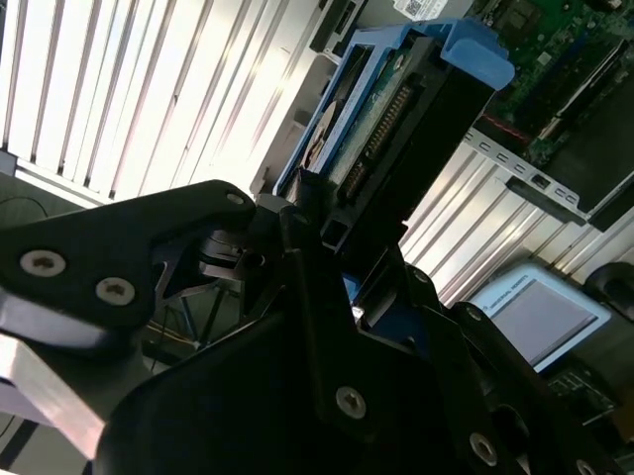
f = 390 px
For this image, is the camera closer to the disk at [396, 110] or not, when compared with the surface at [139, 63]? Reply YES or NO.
YES
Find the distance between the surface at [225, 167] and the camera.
Approximately 57.9 centimetres.
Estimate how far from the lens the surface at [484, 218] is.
60.8 centimetres from the camera.
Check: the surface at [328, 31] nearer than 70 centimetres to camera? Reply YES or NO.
YES
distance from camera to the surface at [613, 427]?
It's roughly 195.8 centimetres from the lens.
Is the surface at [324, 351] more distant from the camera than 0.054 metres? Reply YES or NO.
YES
